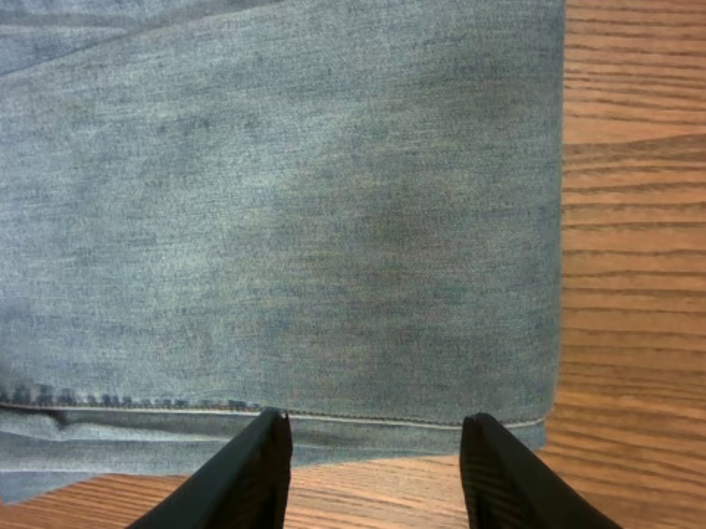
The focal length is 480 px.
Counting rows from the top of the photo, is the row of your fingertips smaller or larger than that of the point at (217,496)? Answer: Smaller
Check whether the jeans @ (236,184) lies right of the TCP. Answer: No
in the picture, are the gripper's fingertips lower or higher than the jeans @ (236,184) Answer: Lower
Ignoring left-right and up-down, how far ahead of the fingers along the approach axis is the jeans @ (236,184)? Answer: 5.6 inches
